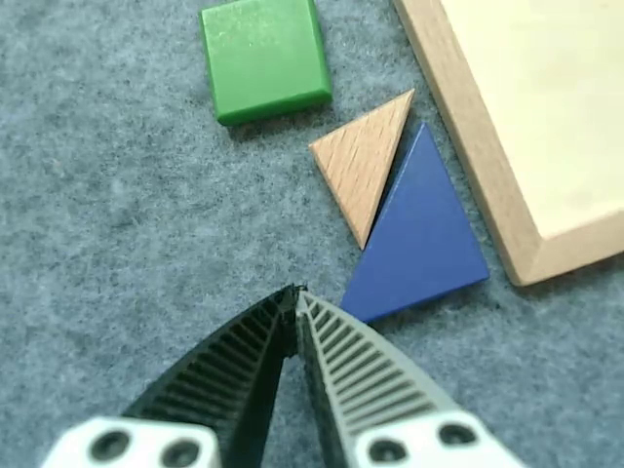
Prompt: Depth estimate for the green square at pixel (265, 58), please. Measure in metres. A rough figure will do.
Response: 0.13 m

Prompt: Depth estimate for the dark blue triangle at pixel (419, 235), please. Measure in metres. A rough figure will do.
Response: 0.12 m

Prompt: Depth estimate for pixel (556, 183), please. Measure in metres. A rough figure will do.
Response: 0.12 m

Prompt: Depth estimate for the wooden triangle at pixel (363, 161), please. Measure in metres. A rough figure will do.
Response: 0.12 m

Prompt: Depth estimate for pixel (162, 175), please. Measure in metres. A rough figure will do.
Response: 0.14 m

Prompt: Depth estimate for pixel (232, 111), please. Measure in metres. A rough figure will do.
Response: 0.13 m

